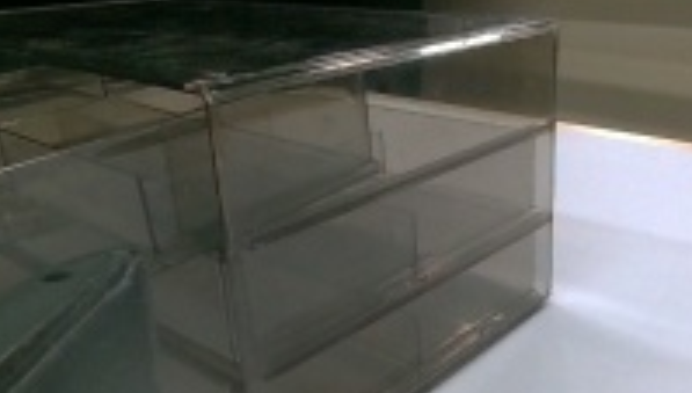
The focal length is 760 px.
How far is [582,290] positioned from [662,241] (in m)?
0.06

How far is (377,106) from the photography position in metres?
0.19

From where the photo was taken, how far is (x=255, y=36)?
0.717 feet

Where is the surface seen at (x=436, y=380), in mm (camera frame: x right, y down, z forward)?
(28, 56, 227)

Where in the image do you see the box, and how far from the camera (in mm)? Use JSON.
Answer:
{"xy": [373, 206], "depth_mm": 190}

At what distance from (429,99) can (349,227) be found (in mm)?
41

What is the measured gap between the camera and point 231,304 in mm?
168

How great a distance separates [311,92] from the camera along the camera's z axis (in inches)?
6.73

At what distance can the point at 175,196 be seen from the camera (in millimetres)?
171

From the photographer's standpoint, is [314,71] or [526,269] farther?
[526,269]

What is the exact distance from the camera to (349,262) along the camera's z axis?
188mm

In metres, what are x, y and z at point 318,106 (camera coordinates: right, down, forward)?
(-0.006, -0.020, 0.174)

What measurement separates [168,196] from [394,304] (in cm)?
6.5

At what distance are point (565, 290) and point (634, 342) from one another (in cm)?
4.2

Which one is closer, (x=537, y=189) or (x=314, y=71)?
(x=314, y=71)

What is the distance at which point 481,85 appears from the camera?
0.693ft

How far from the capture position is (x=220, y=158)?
0.518 feet
